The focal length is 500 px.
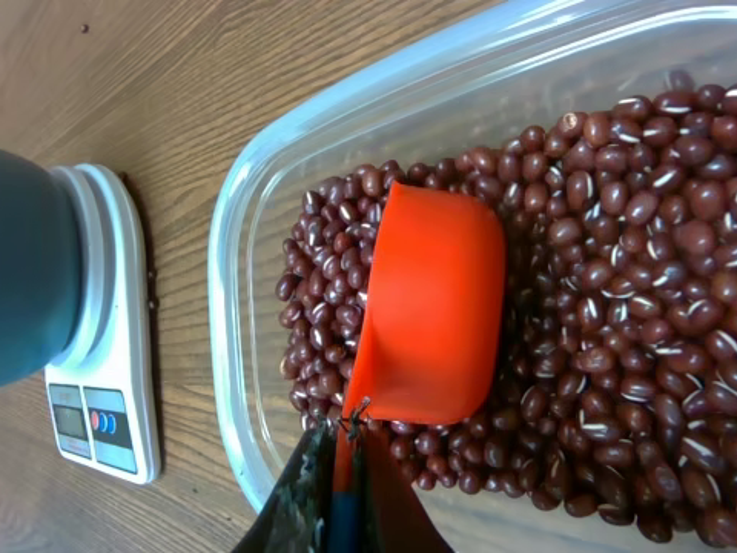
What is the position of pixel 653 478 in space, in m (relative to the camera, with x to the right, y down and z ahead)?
(0.058, 0.041, 0.102)

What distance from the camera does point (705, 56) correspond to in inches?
3.60

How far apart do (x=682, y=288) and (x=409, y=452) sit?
0.081 m

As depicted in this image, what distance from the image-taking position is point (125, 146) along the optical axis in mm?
358

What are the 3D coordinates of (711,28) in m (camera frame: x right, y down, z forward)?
(0.058, -0.042, 0.085)

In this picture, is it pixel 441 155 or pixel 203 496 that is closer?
pixel 441 155

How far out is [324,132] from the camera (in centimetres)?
12.7

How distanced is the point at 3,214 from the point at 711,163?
31.2 cm

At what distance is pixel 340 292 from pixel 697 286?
85 mm

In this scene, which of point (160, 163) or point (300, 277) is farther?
point (160, 163)

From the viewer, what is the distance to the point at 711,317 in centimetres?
9.6

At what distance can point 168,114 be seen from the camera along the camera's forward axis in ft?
1.041

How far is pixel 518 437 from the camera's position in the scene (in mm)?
127

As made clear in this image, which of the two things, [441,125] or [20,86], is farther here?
[20,86]

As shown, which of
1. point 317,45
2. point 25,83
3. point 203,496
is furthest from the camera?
point 25,83

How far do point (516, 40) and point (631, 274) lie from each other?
0.056 meters

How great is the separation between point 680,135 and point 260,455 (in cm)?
13.2

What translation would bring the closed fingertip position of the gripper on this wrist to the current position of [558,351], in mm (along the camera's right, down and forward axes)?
(49, -16, 28)

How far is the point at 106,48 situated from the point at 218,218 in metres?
0.327

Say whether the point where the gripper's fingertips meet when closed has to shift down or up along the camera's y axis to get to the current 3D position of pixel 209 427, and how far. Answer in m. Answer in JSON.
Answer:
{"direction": "down", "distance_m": 0.053}

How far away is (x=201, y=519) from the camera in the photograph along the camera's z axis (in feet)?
0.951

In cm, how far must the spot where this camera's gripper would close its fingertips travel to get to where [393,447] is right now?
5.2

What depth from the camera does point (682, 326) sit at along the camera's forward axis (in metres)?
0.102

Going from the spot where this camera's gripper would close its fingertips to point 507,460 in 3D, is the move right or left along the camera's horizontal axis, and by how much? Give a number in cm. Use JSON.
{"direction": "right", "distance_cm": 3.7}

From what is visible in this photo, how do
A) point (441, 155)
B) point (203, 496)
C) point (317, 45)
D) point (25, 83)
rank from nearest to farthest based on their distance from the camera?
point (441, 155), point (317, 45), point (203, 496), point (25, 83)

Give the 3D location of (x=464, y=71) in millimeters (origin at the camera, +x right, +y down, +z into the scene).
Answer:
(20, -43, 104)

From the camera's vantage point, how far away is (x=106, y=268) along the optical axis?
308 mm
